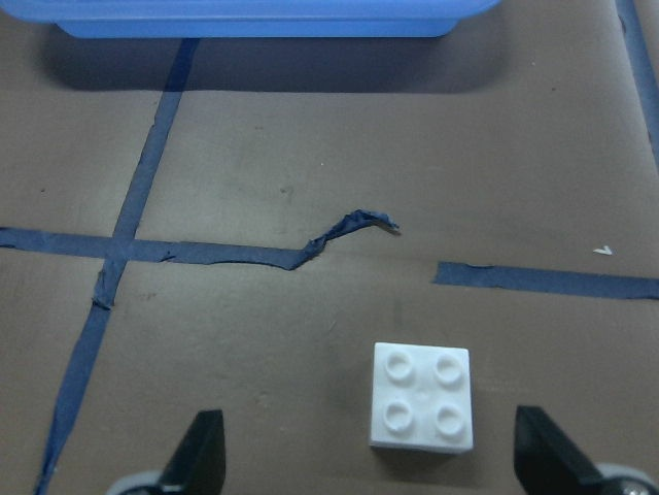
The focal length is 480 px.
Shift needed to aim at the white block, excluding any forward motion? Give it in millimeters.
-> right 18 millimetres, up 12 millimetres
